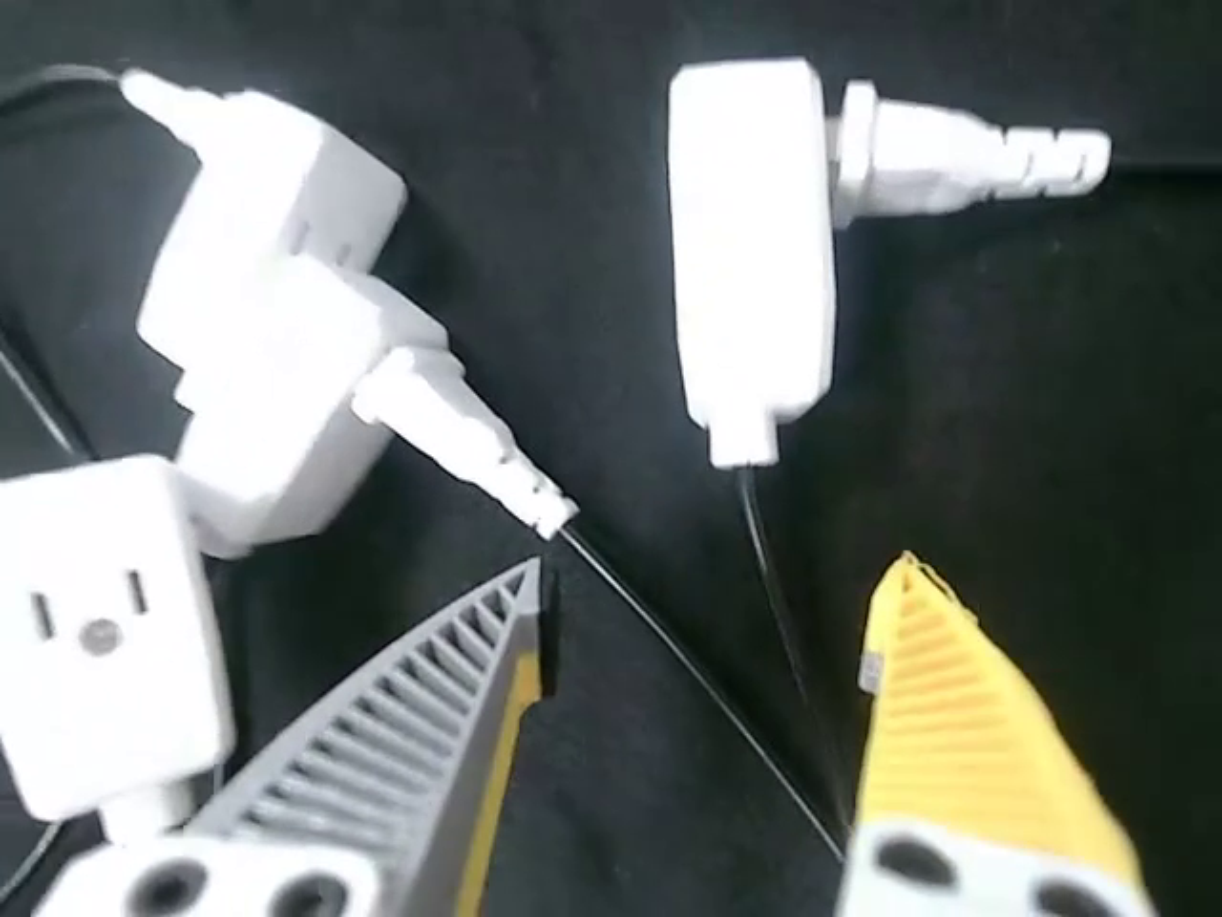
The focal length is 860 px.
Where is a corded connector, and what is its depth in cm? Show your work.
Location: (955, 155)
Endpoints: (835, 154), (1110, 154)
Span in the image = 1110 - 835 = 275 px
Real span ≈ 3.9 cm
Distance = focal length · real span / span in the image = 860 · 3.9 / 275 = 12.2 cm
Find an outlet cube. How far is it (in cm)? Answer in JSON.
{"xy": [96, 633], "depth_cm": 12.5}
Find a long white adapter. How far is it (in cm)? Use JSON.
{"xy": [749, 251], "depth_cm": 11.4}
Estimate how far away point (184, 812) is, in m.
0.14
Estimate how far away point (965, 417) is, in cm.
13.4
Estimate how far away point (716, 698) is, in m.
0.14
